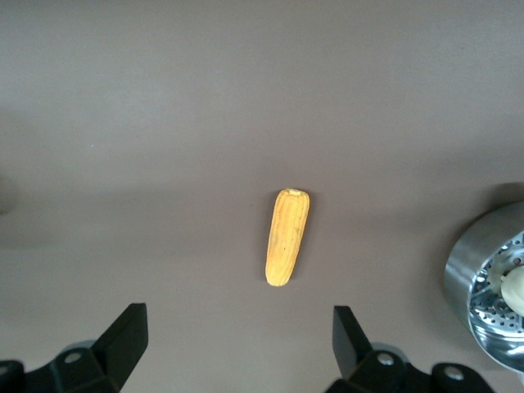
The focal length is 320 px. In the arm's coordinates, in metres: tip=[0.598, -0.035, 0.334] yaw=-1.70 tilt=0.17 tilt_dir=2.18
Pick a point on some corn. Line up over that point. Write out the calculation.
Corn: at (291, 204)
Spot straight below the gripper: (283, 185)
Gap right in the picture ≈ 0.015 m
Gap up in the picture ≈ -0.018 m
Picture right, in the arm's axes = (cos(yaw), sin(yaw)) = (cos(-1.70), sin(-1.70)) = (-0.129, -0.992)
Picture up, in the arm's axes = (-sin(yaw), cos(yaw)) = (0.992, -0.129)
Move = gap right * picture right + gap up * picture up = 0.015 * (-0.129, -0.992) + (-0.018) * (0.992, -0.129) = (-0.020, -0.013) m
Target = tip + move = (0.598, -0.035) + (-0.020, -0.013) = (0.578, -0.048) m
Length of the move = sqrt((-0.020)^2 + (-0.013)^2) = 0.024 m
Lined up before moving (within 0.02 m)? 0.024 >= 0.02, so no
